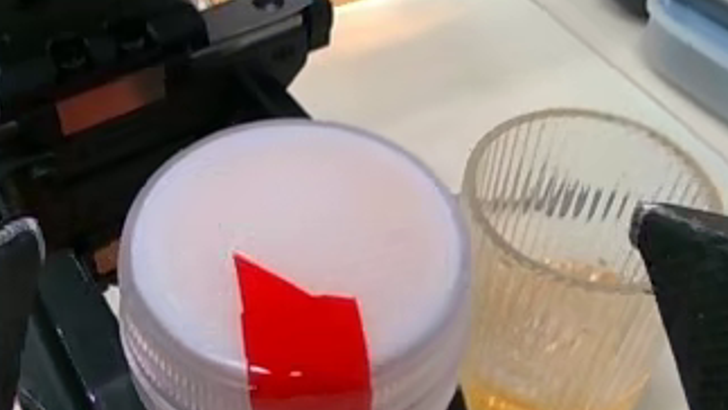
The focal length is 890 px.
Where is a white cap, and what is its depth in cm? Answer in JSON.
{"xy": [316, 203], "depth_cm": 9.7}
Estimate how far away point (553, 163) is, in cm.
26.4
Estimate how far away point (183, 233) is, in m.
0.093
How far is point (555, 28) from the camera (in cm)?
44.5
